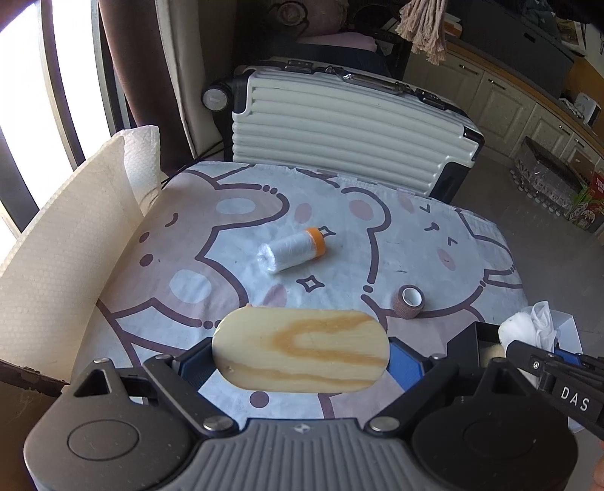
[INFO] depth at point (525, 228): 87.1 centimetres
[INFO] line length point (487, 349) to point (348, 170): 40.4 centimetres
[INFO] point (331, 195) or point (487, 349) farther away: Point (331, 195)
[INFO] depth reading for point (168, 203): 45.2 centimetres
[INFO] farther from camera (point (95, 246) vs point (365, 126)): Point (365, 126)
